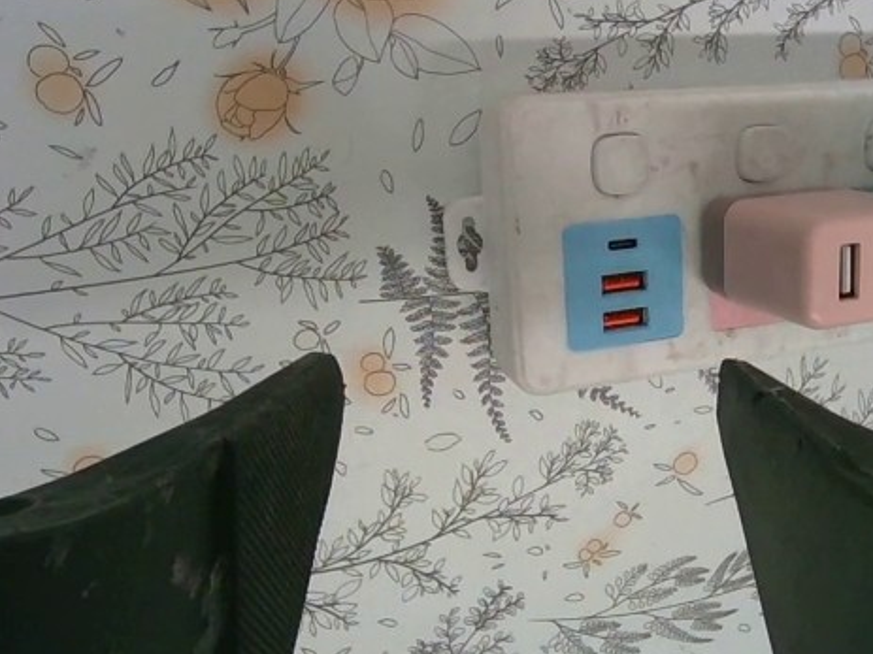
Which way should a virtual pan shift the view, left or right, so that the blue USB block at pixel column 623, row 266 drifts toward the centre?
right
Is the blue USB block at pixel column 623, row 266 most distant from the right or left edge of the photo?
left
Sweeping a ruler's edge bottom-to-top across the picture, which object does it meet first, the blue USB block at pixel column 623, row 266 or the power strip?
the blue USB block
